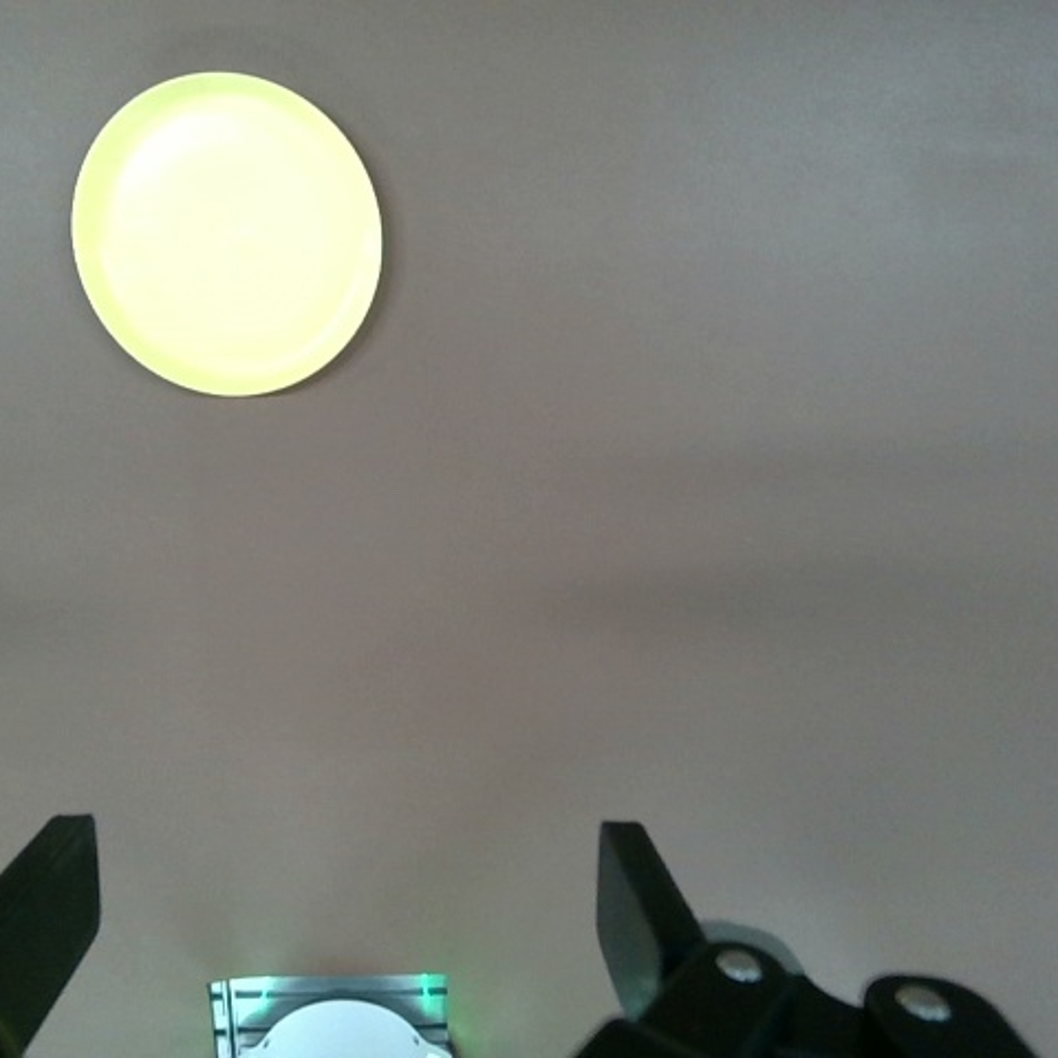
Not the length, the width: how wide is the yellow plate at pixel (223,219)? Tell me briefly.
roughly 18.3 cm
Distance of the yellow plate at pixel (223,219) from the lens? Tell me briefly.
51.9 cm, roughly.
